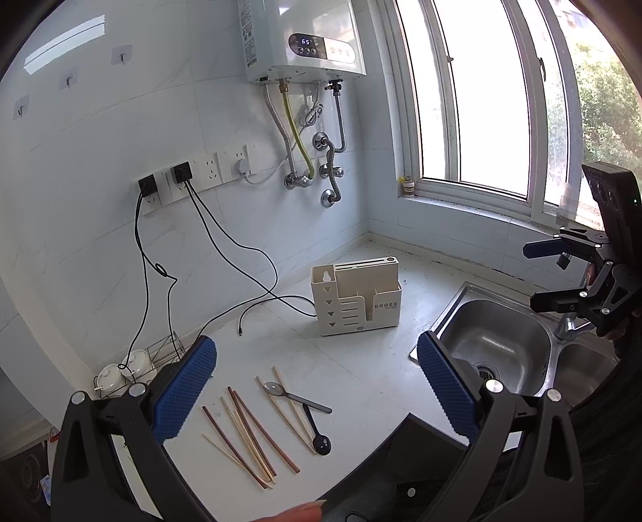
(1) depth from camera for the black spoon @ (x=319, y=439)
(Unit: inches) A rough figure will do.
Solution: 15 inches
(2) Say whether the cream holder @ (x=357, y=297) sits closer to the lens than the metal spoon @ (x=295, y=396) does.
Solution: no
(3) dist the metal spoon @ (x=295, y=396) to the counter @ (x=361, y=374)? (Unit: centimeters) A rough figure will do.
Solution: 15 centimeters
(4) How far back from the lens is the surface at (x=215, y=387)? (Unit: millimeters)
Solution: 521 millimeters
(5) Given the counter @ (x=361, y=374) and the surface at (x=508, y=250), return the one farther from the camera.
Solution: the surface at (x=508, y=250)
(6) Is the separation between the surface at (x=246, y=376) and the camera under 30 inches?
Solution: yes
